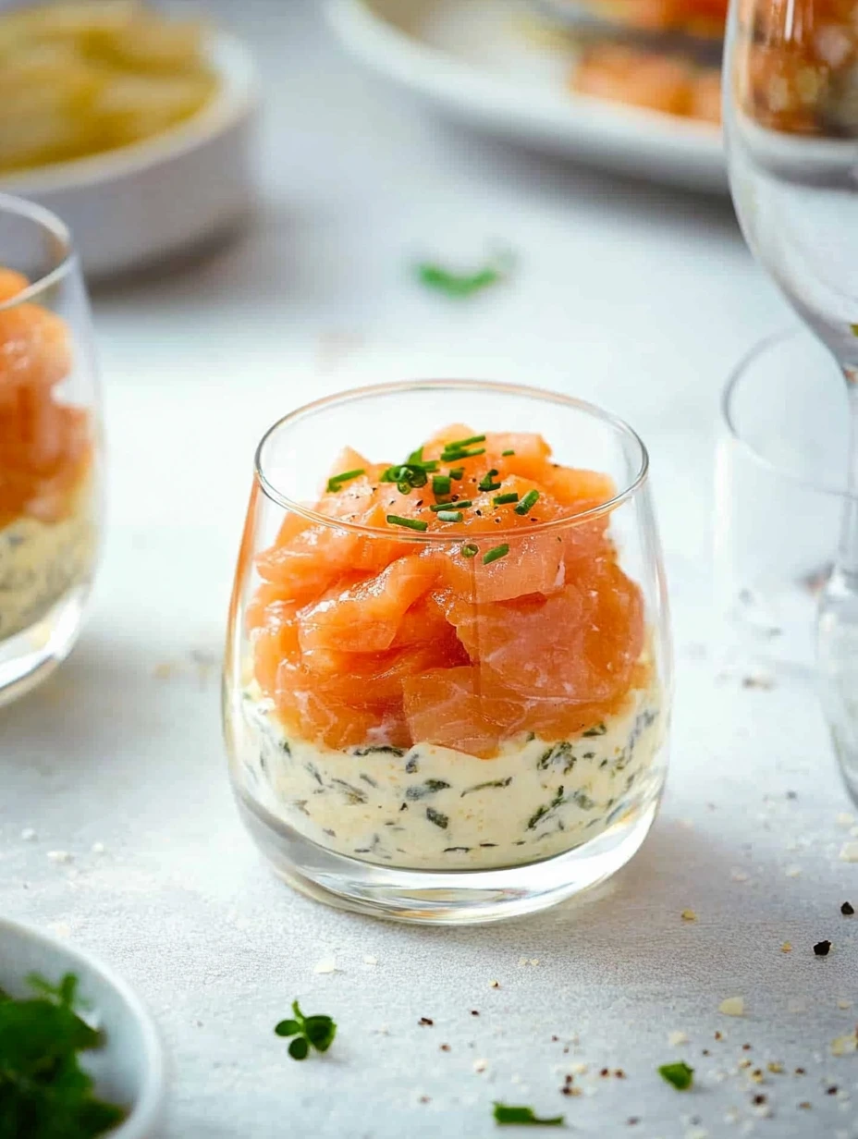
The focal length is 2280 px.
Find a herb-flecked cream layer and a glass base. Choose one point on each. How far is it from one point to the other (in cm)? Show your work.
Herb-flecked cream layer: pixel (459, 791), depth ≈ 35.2 cm
Glass base: pixel (442, 884), depth ≈ 36.1 cm
Offset in the image plane ≈ 1.6 cm
Depth offset = 36.1 - 35.2 = 0.9 cm
Straight-line distance = sqrt(offset in the image plane^2 + depth offset^2) = sqrt(1.6^2 + 0.9^2) = 1.8 cm
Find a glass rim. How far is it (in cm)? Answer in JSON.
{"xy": [449, 386], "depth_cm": 39.1}
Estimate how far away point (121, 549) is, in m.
0.498
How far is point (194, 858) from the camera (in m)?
0.390
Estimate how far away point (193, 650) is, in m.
0.456
